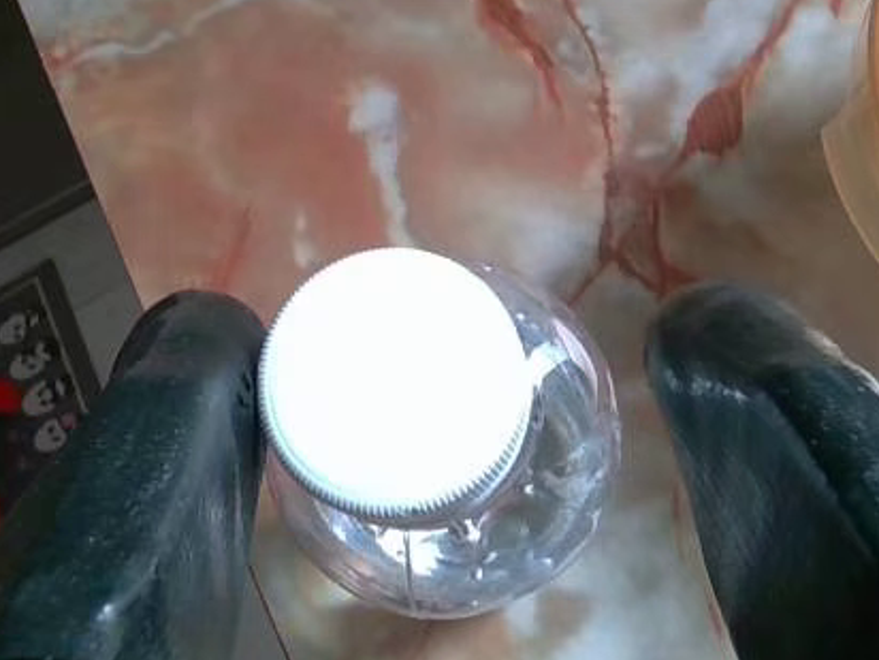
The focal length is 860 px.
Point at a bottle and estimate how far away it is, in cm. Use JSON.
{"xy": [436, 398], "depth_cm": 8.6}
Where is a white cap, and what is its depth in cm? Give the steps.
Position in the image: (393, 372)
Edge pixels: (351, 256), (436, 513)
Apparent size = √((436 − 351)² + (513 − 256)²) = 271 px
True size ≈ 2.8 cm
Distance from the camera = focal length × true size / apparent size = 860 × 2.8 / 271 = 8.9 cm
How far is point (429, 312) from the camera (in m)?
0.09
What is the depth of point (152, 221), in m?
0.26
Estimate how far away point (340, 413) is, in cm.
8.5
